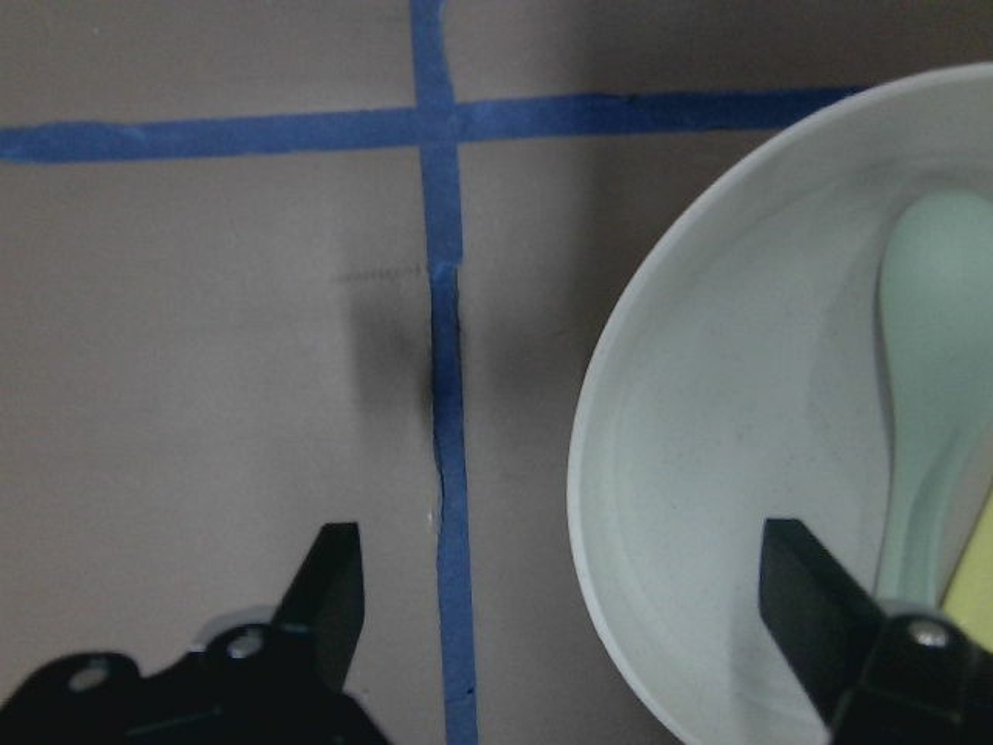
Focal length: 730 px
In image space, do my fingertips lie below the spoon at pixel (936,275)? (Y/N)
Y
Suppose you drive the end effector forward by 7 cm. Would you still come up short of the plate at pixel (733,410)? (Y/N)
N
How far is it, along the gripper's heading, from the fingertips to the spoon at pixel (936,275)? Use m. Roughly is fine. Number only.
0.06
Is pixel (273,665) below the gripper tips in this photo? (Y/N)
Y
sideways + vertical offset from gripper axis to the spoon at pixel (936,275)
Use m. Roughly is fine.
0.11 right; 0.05 up
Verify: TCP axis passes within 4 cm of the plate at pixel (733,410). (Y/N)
N
